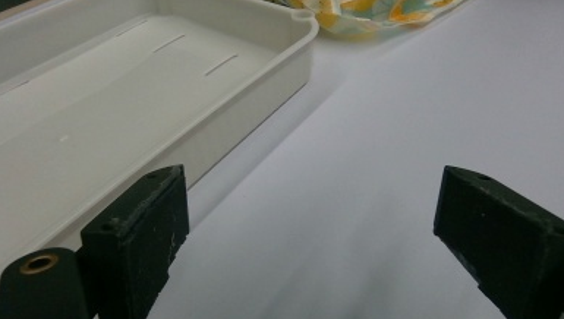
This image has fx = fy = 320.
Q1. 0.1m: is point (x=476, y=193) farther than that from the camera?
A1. no

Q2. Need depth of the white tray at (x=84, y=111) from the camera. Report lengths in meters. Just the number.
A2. 0.229

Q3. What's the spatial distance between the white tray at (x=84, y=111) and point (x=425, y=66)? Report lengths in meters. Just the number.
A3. 0.255

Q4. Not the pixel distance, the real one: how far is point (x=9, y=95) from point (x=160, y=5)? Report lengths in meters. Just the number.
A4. 0.151

